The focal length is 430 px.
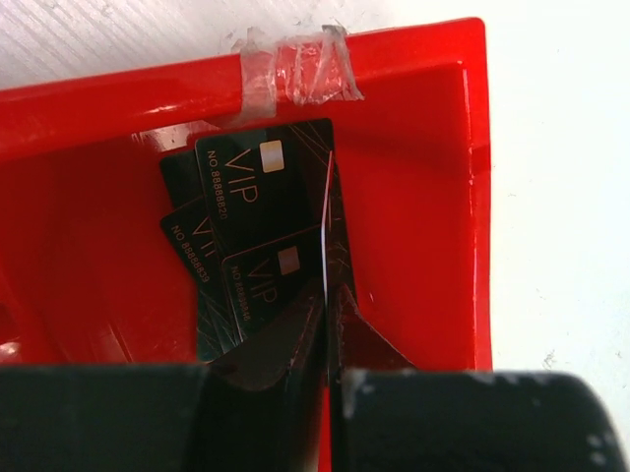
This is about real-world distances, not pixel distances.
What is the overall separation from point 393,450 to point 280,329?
0.070 m

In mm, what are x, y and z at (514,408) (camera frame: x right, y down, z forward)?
(14, 12, 30)

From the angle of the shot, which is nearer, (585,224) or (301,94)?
(301,94)

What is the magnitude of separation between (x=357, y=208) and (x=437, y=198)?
51 mm

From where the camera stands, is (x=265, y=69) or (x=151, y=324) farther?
(x=151, y=324)

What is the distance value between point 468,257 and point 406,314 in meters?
0.048

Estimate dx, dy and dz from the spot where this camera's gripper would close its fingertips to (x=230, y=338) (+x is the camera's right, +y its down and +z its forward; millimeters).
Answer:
(-38, 22, 23)

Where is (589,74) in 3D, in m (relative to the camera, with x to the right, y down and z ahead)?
(0.157, -0.093, 0.233)

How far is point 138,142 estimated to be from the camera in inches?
5.54

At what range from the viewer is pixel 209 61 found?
7.6 centimetres

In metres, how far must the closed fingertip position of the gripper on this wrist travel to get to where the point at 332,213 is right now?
0.039

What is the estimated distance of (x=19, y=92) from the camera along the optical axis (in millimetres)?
66

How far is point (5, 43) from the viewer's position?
0.127 metres

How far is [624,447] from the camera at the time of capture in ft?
1.362

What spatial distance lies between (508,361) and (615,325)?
127 millimetres

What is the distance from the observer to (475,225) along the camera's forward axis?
117mm

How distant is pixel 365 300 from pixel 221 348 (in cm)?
6.5

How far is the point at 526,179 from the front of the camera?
235mm

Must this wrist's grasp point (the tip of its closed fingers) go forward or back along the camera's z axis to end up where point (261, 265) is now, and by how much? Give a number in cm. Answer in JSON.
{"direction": "forward", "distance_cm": 1.9}

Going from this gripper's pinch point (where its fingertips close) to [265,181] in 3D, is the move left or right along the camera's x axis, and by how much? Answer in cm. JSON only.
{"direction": "left", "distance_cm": 2.3}

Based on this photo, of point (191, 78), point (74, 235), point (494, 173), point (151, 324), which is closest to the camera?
point (191, 78)

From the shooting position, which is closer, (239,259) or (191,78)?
(191,78)

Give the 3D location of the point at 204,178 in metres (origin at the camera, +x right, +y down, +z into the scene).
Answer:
(-0.038, -0.020, 0.151)

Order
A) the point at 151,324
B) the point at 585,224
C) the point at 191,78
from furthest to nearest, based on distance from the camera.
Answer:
the point at 585,224 → the point at 151,324 → the point at 191,78

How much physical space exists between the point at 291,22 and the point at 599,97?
0.198 meters

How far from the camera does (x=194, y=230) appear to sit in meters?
0.155

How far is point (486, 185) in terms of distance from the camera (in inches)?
4.46
